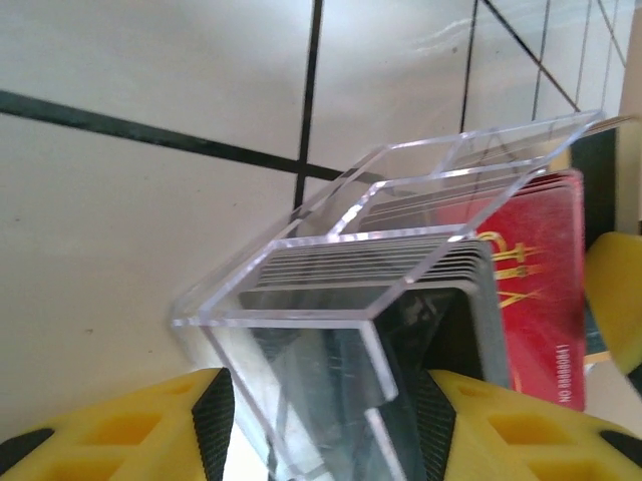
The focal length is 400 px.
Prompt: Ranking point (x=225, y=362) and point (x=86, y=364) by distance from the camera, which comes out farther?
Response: point (x=225, y=362)

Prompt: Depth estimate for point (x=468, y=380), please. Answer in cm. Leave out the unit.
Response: 8.3

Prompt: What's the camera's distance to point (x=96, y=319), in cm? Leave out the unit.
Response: 8.2

